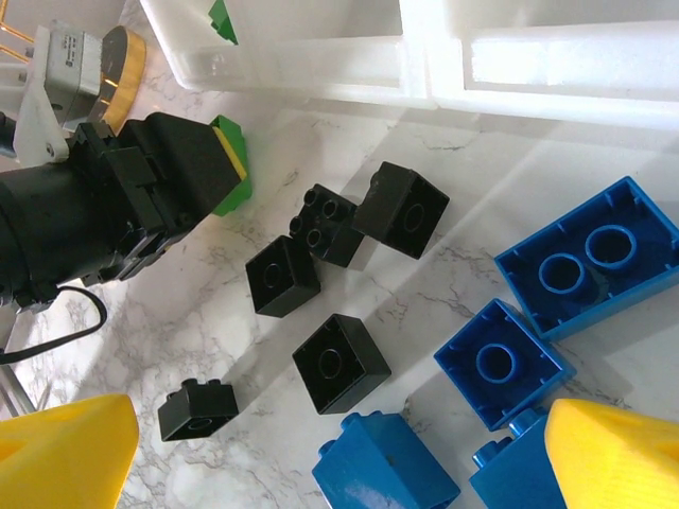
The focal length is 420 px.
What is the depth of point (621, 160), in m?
0.149
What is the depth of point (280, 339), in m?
0.236
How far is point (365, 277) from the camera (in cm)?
20.9
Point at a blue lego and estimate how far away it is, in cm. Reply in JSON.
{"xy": [378, 467], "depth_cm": 14.7}
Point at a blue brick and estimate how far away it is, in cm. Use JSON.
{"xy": [495, 361], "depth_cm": 14.5}
